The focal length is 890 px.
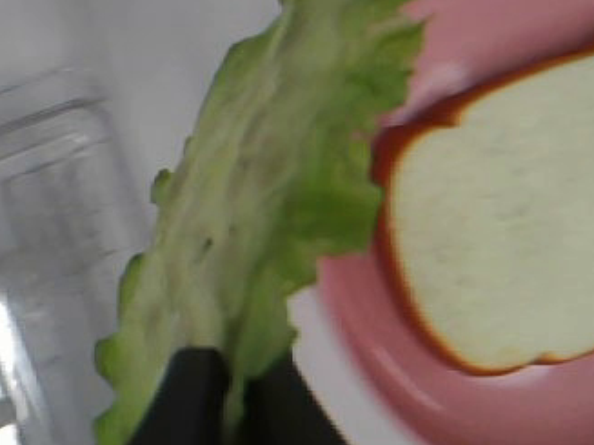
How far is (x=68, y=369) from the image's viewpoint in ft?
1.002

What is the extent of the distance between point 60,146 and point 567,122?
0.176 meters

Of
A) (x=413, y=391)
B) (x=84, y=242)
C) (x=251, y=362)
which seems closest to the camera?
(x=251, y=362)

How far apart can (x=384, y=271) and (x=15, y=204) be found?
0.425ft

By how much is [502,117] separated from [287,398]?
0.234 m

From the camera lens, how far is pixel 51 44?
0.298 meters

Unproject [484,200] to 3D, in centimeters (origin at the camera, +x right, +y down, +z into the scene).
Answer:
(6.4, -0.8, 31.6)

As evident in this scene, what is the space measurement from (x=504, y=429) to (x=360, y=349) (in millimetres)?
64

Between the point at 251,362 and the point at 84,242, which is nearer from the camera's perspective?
the point at 251,362

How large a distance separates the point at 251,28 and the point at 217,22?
1.3 cm

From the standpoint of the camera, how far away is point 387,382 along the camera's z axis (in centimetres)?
32.2

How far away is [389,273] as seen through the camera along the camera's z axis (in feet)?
1.038

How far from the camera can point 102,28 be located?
302 mm

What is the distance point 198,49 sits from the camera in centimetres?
31.0

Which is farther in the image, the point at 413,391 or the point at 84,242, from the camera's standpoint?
the point at 413,391

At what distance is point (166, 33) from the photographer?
0.307m

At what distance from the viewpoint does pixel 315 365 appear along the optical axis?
0.328 meters

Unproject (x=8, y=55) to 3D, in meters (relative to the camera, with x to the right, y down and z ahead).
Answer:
(-0.097, -0.056, 0.294)

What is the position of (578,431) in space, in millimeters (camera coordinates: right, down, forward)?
(102, 76, 344)

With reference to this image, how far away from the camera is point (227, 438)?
105mm

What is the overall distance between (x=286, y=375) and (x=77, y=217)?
0.688 ft

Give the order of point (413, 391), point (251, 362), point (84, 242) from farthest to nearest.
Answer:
point (413, 391)
point (84, 242)
point (251, 362)

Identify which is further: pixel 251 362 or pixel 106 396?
pixel 106 396
